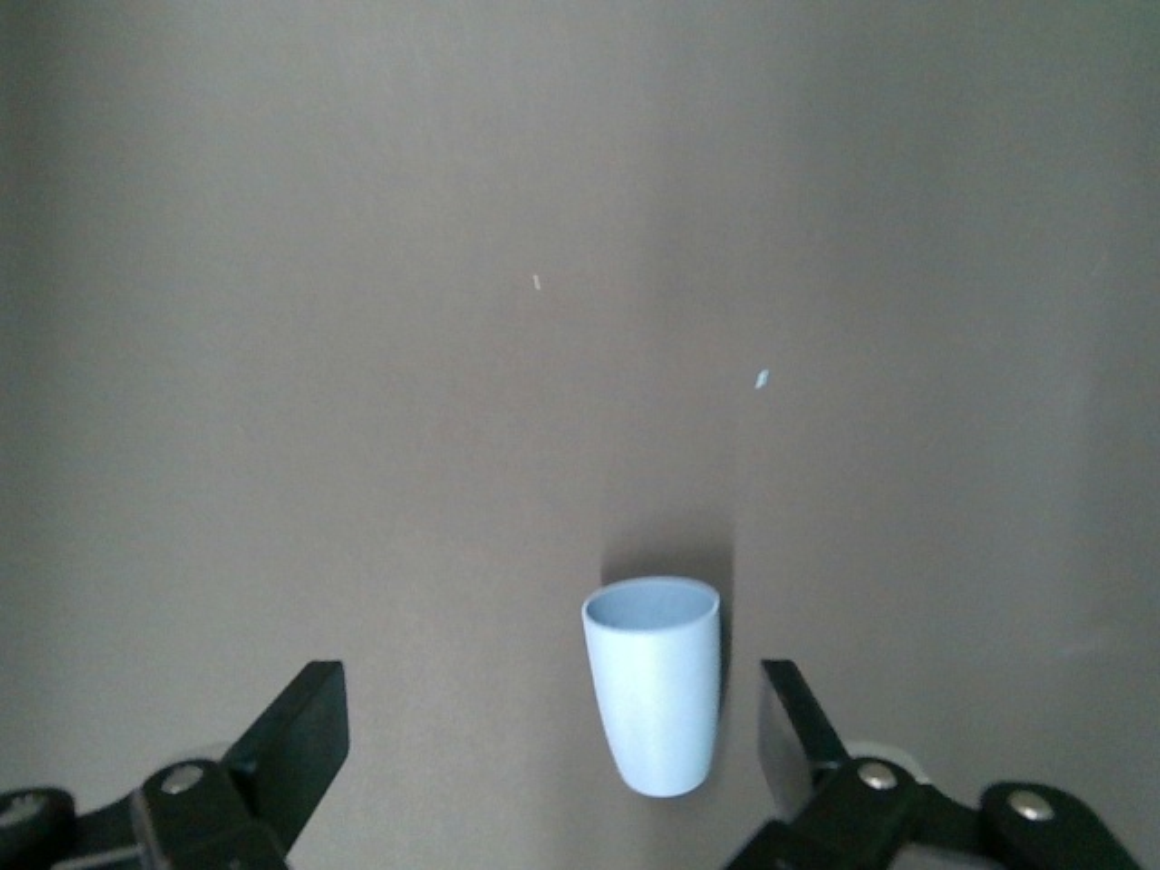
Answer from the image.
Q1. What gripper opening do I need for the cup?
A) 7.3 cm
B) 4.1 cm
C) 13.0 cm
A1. A)

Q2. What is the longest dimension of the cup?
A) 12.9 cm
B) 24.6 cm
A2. A)

